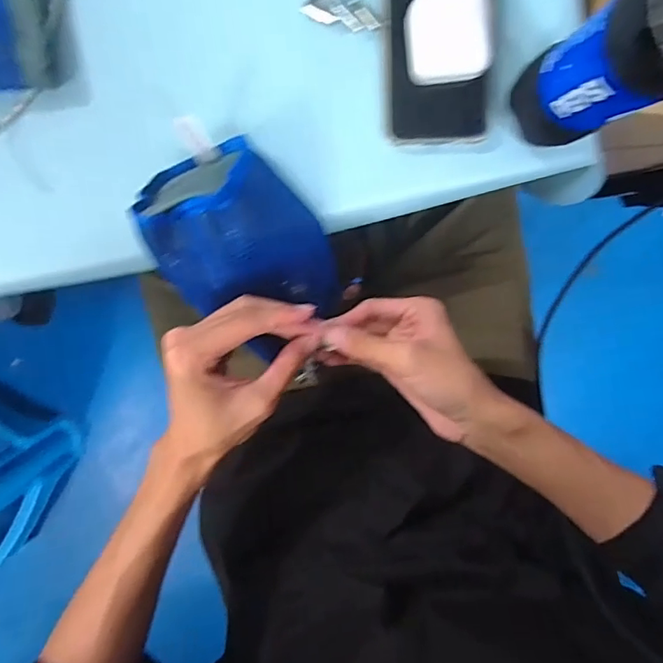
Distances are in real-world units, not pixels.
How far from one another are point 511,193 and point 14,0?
1.505 feet

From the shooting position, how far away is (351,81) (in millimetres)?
373

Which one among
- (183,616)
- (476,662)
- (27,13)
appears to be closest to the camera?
(476,662)

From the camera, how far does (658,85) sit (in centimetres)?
23.8

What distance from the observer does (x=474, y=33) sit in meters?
0.343

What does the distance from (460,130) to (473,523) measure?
1.044ft

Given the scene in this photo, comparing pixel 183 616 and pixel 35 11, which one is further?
pixel 183 616

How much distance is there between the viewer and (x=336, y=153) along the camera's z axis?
387 millimetres

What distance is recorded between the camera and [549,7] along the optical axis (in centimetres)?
36.2

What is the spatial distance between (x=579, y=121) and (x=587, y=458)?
0.233 metres

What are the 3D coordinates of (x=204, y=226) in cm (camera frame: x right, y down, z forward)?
(-8.4, -7.0, 34.2)

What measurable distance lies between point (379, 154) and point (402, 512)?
294mm

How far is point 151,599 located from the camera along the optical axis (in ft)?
1.312

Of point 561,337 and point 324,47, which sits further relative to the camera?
point 561,337

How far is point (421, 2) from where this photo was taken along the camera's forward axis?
0.340 metres

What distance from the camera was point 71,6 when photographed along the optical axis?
1.193 ft

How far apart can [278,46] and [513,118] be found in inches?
7.15

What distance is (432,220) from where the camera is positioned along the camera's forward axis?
53.0cm

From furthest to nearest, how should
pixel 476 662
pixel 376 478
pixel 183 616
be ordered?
pixel 183 616
pixel 376 478
pixel 476 662

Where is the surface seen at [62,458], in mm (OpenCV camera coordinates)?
(-617, 292, 1203)

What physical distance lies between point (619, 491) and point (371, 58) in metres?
0.365

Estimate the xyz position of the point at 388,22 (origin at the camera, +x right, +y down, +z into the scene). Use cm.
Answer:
(4.2, -22.3, 36.2)
